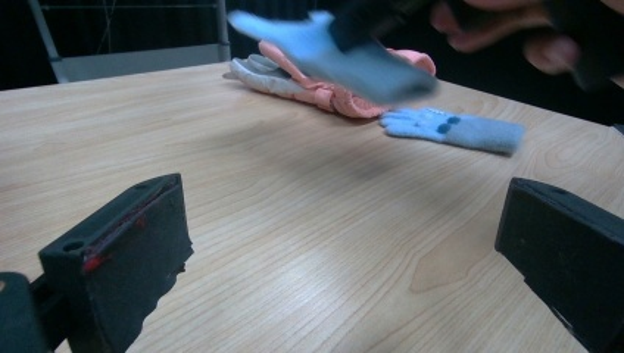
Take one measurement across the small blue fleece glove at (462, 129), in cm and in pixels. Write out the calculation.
Physical size ≈ 12.8 cm
Edge pixels: (382, 117), (520, 139)
Apparent size = √((520 − 382)² + (139 − 117)²) = 140 px
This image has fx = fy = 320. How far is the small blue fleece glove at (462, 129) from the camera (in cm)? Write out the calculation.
Distance = focal length × physical size ÷ apparent size = 320 × 12.8 ÷ 140 = 29.3 cm
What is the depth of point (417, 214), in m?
0.21
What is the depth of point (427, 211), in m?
0.21
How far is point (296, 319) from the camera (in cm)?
14.1
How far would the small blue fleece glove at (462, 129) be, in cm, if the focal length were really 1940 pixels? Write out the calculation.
Distance = focal length × physical size ÷ apparent size = 1940 × 12.8 ÷ 140 = 177.4 cm
